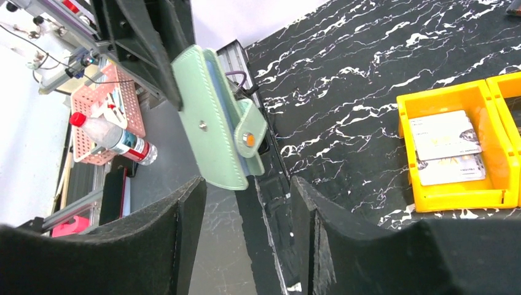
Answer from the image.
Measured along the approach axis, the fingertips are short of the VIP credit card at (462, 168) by 6.2 in.
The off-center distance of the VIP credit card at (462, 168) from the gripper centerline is 12.9 in to the right.
